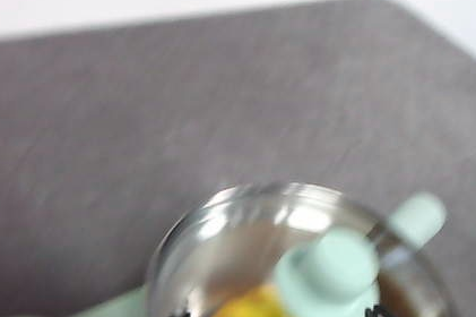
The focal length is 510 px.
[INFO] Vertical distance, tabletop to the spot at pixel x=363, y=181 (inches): 0.0
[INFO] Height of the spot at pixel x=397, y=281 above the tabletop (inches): 5.0
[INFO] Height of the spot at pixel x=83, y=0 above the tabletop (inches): 1.2
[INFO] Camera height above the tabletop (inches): 13.6
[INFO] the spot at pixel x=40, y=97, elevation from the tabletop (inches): 0.0
